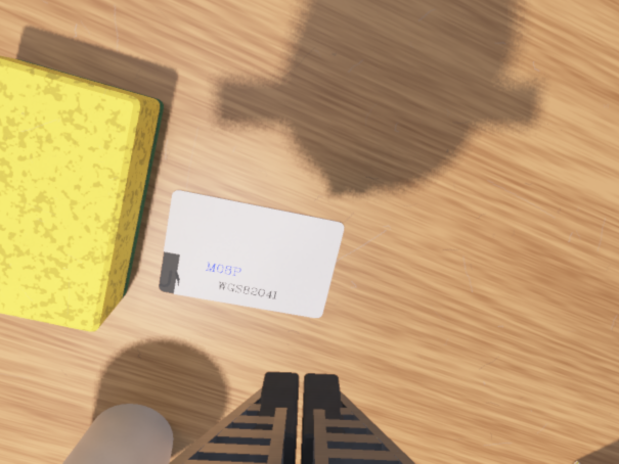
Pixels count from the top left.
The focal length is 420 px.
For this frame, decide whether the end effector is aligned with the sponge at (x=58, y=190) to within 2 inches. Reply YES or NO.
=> NO
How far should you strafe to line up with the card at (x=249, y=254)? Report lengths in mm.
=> 29 millimetres left
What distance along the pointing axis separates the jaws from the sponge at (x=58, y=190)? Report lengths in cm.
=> 6.4 centimetres
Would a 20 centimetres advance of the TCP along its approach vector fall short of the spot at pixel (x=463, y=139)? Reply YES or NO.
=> NO
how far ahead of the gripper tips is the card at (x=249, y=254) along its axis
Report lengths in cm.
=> 11.1 centimetres
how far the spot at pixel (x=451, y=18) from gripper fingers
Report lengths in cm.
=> 17.7 centimetres
